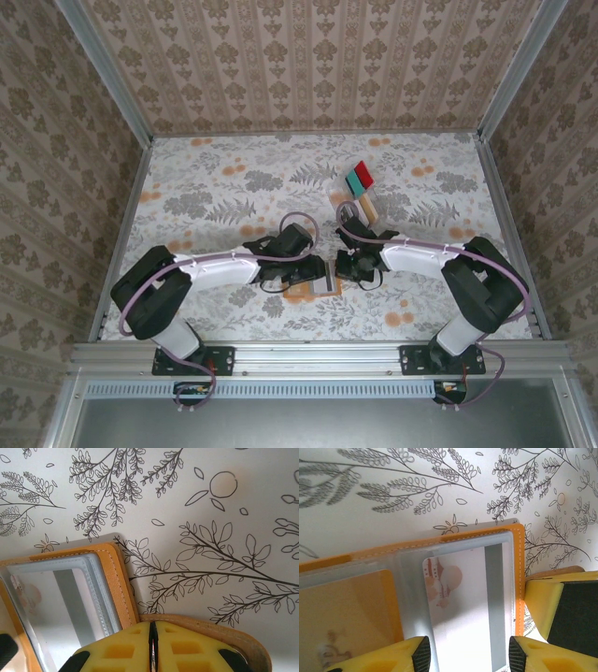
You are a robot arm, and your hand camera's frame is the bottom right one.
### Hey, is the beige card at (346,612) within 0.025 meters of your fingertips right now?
No.

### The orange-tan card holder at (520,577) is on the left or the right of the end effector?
Right.

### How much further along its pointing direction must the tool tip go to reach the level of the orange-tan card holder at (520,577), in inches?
Approximately 2.0 inches.

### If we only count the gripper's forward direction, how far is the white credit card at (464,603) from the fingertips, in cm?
Approximately 2.2 centimeters.

